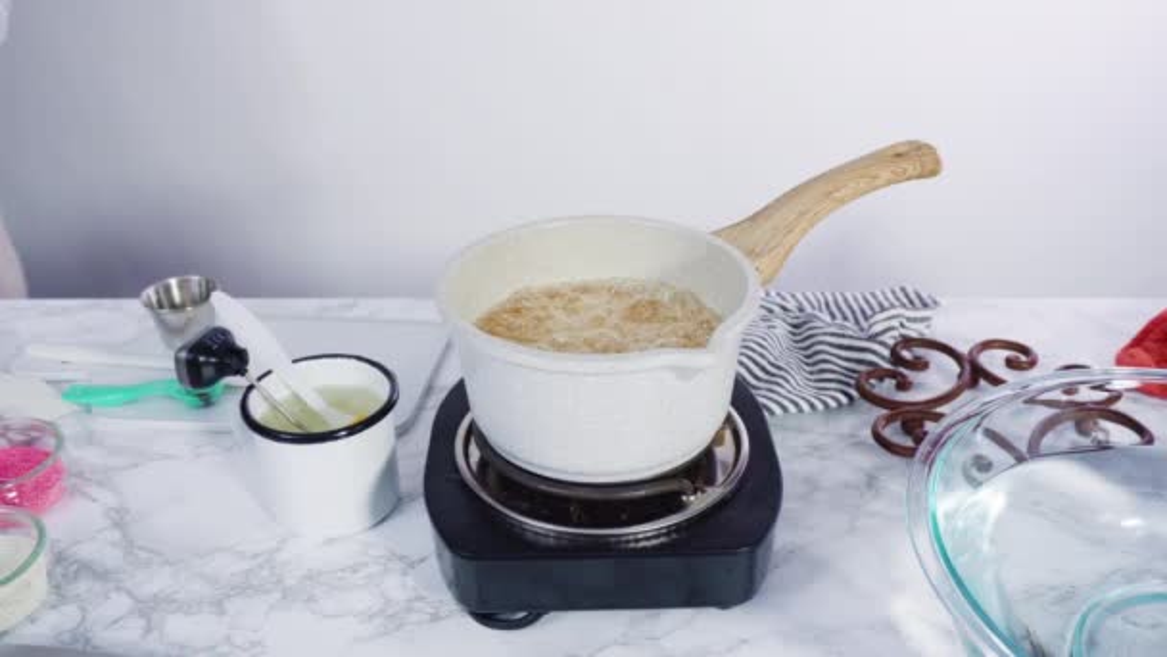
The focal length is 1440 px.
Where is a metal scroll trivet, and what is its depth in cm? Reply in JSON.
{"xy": [976, 377], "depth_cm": 101.0}
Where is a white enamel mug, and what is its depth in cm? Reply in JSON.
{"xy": [331, 456], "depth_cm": 85.4}
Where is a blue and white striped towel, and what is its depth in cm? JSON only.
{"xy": [826, 342], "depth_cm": 103.8}
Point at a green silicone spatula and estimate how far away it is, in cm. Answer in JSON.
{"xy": [141, 394], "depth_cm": 101.9}
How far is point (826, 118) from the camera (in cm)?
136.6
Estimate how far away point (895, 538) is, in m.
0.881
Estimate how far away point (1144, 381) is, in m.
0.857
